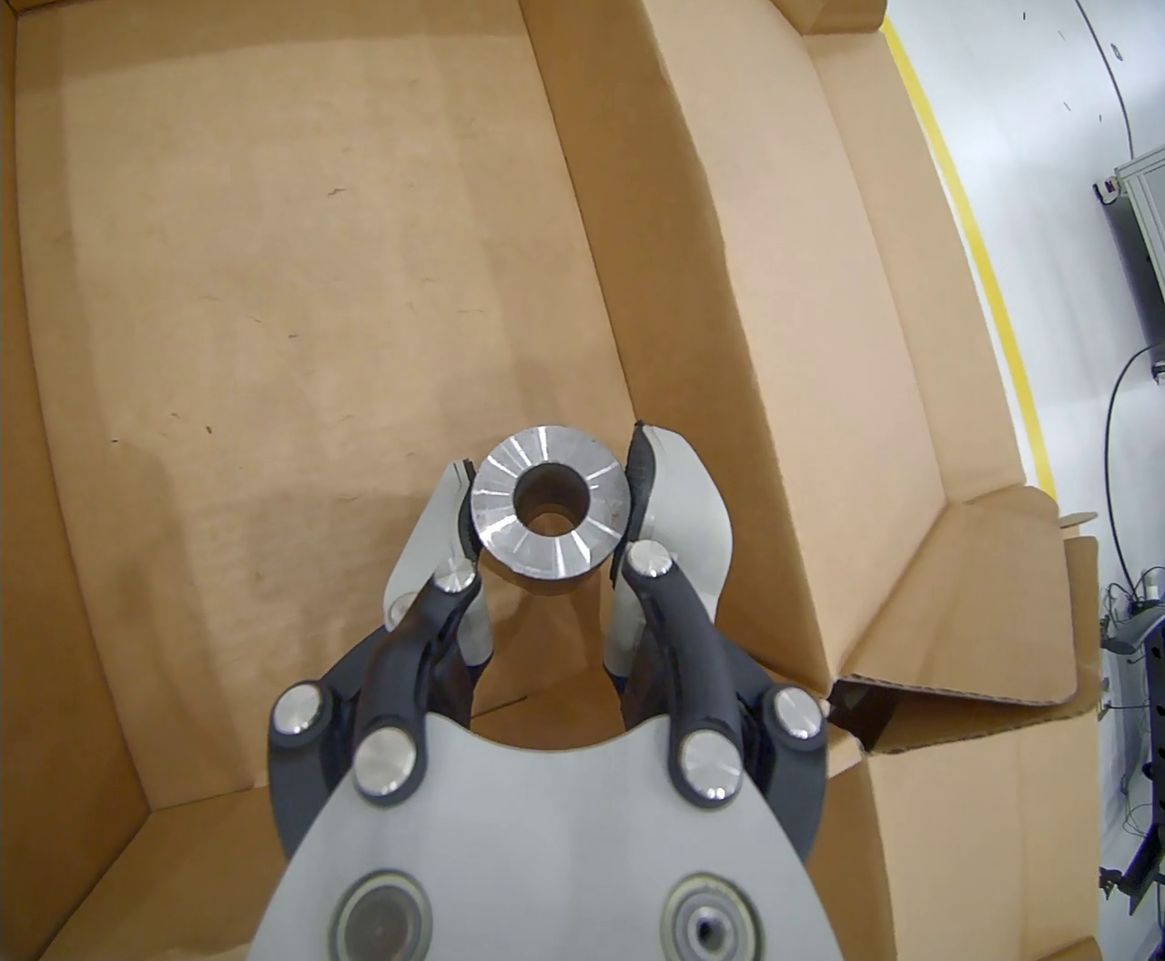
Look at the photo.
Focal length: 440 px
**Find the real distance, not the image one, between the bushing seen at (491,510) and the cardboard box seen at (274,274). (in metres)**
approx 0.124 m

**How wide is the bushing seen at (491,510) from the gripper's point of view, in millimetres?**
Somewhere near 41 mm.

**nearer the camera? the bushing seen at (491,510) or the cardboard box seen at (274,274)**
the bushing

